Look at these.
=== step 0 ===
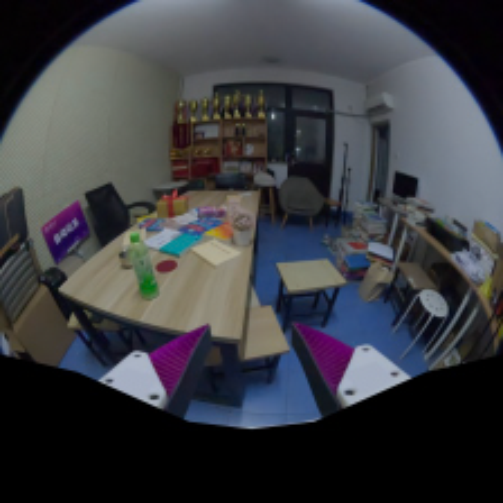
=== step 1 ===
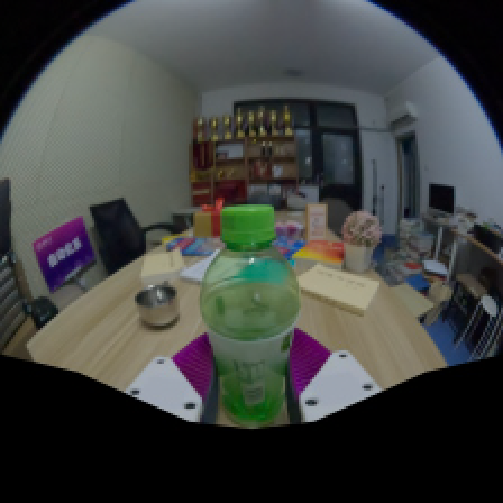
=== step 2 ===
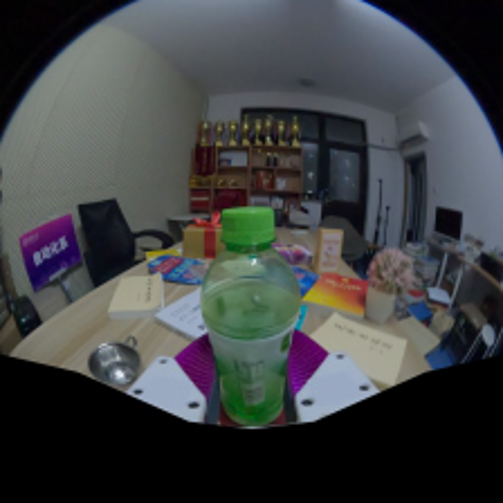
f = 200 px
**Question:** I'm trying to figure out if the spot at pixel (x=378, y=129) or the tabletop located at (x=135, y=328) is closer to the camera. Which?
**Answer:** the tabletop located at (x=135, y=328)

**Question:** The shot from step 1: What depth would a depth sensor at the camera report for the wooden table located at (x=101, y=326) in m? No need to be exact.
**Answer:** 0.28 metres

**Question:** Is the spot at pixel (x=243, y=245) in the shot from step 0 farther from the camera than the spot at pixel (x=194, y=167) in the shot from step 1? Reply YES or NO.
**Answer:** NO

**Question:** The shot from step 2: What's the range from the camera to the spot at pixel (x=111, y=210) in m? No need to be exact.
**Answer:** 1.26 metres

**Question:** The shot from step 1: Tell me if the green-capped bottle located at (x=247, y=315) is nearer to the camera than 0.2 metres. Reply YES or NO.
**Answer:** YES

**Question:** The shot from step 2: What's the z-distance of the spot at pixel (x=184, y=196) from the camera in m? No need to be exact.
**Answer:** 2.89 metres

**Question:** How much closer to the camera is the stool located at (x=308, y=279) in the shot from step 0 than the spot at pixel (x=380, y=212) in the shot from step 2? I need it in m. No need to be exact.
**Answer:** 1.79 metres

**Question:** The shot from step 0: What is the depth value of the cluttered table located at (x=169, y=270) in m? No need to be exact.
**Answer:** 0.70 metres

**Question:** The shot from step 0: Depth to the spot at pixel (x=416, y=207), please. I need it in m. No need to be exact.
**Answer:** 1.64 metres

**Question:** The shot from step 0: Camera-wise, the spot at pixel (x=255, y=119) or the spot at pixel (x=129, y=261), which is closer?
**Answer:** the spot at pixel (x=129, y=261)

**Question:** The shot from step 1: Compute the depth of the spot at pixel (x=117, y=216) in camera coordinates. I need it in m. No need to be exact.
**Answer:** 1.35 metres

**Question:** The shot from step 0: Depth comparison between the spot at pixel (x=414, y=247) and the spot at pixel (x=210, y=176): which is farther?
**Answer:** the spot at pixel (x=210, y=176)

